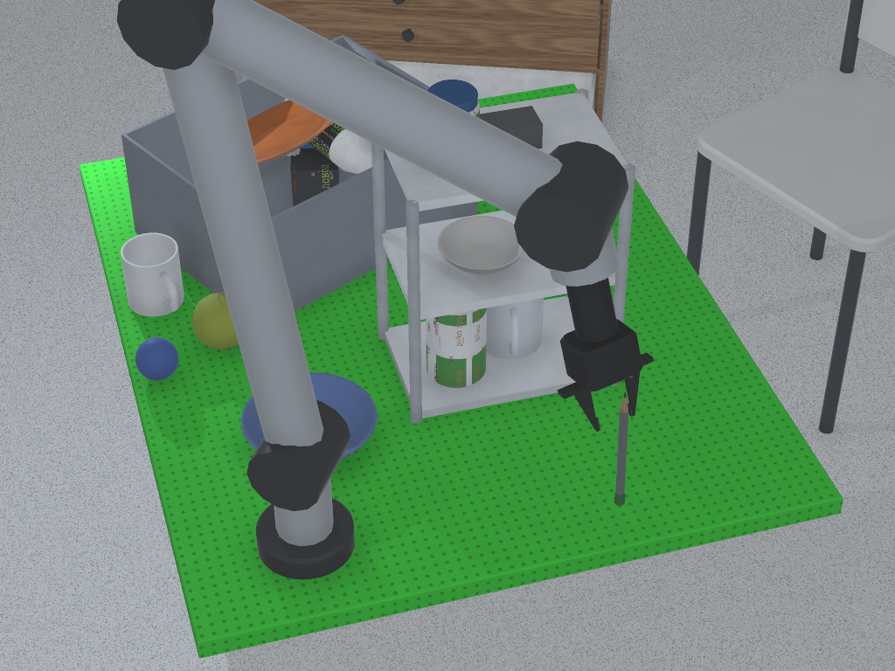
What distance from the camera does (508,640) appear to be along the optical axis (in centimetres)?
302.8

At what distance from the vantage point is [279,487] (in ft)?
6.668

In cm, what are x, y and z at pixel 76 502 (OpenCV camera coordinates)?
(-67.2, 30.3, 327.7)

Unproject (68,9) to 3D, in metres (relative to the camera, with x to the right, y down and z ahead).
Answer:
(-0.968, -0.834, 4.623)

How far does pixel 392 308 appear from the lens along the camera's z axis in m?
2.496

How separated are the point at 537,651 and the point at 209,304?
958 millimetres

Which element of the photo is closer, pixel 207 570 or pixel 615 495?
pixel 615 495

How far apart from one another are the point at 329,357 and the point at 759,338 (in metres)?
1.437

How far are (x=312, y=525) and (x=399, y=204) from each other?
60.6cm

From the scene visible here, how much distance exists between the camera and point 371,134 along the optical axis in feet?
5.633

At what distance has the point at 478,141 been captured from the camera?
67.35 inches

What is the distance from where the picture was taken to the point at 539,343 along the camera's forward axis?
241.1cm

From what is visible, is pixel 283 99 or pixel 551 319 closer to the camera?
pixel 551 319

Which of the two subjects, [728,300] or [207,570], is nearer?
[207,570]

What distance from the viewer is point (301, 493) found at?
2.025m

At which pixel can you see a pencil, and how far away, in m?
[621, 453], 1.880 m

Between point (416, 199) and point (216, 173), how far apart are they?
372 millimetres

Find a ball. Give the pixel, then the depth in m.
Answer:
(156, 358), 2.345 m

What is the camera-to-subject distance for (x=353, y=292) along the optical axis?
2524mm
